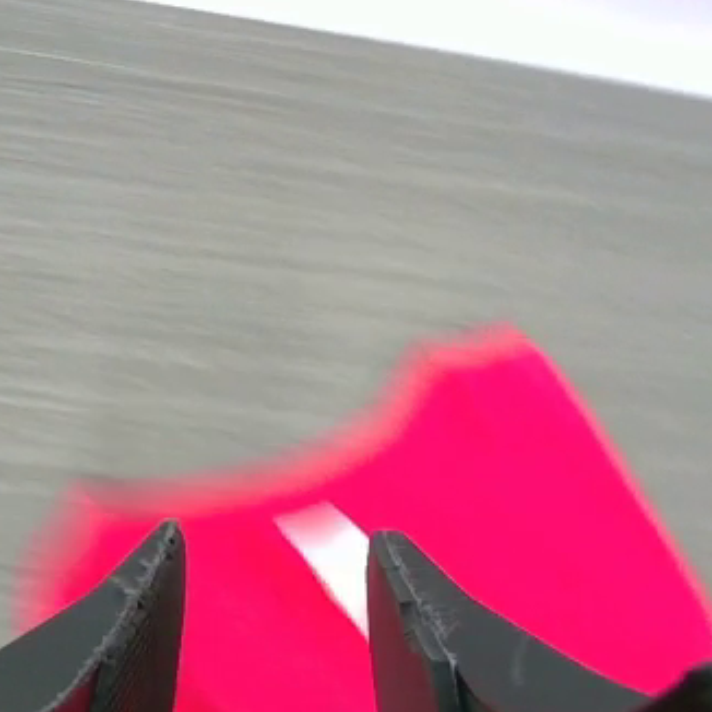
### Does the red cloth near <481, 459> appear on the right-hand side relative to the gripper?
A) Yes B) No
A)

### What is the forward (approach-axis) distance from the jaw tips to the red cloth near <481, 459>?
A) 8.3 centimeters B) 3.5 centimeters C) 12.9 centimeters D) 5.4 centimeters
C)

